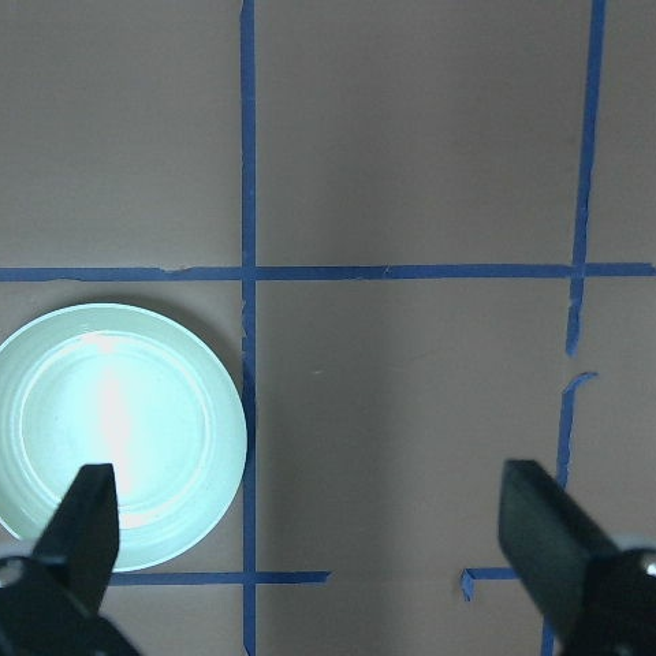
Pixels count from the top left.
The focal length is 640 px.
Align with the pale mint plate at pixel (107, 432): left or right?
left
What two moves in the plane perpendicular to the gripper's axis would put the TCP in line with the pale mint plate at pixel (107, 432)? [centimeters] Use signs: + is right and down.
-13.1, 10.3
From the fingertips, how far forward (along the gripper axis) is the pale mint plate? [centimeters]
29.3
